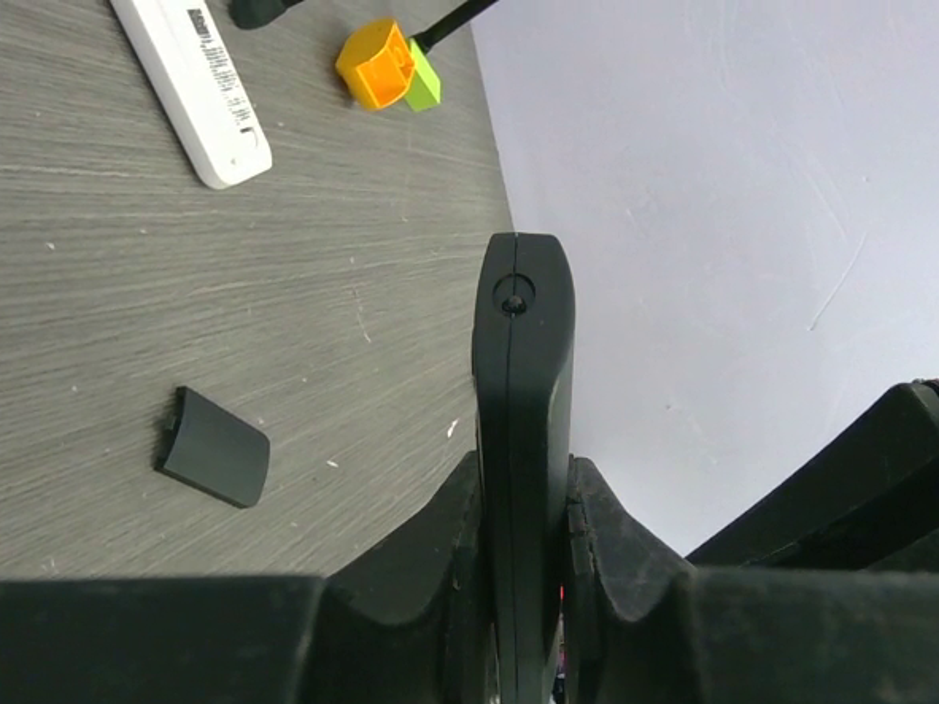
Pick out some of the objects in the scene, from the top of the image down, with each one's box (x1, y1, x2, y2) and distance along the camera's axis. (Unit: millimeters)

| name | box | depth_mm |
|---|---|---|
| white remote control | [111, 0, 272, 189] | 299 |
| orange plastic cube | [335, 17, 415, 110] | 449 |
| green block | [404, 40, 442, 111] | 552 |

